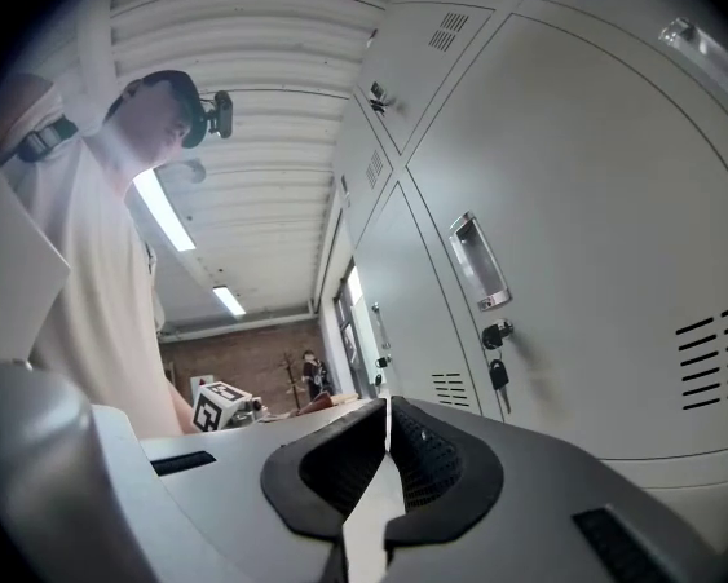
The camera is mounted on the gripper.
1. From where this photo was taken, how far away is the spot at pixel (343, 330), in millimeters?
3627
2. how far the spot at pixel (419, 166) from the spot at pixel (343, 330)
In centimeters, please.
352.4
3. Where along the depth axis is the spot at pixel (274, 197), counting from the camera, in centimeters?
198.3
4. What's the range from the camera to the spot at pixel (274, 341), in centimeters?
405.2
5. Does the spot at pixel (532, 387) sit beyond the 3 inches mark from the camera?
Yep
